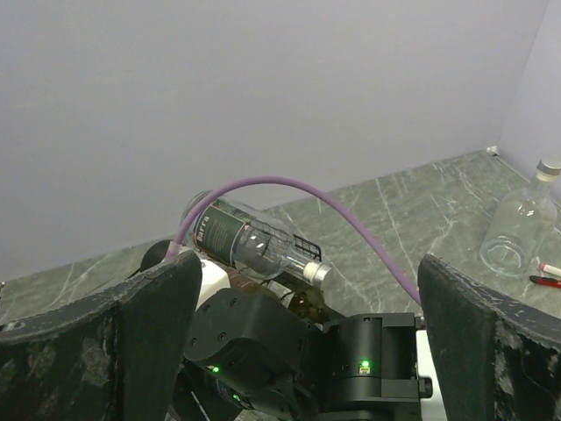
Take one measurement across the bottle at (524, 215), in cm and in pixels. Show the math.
Physical span ≈ 9.2 cm
Endpoints: (500, 203), (551, 229)
Span in the image = √((551 - 500)² + (229 - 203)²) = 57 px
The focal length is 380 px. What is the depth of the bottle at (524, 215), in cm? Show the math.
Depth = focal length × physical span / span in the image = 380 × 9.2 / 57 = 61.3 cm
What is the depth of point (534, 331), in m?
0.07
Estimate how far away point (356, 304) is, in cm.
65.6
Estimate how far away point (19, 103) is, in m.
0.54
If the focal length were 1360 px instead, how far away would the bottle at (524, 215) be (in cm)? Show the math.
Depth = focal length × physical span / span in the image = 1360 × 9.2 / 57 = 219.5 cm
